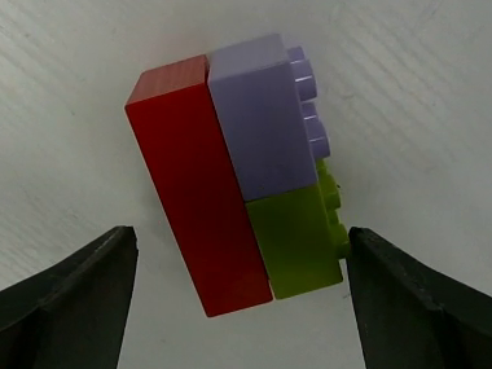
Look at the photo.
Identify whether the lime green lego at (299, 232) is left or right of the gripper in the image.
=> Right.
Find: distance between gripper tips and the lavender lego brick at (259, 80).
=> 5.5 cm.
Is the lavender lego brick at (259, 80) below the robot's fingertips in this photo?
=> No.
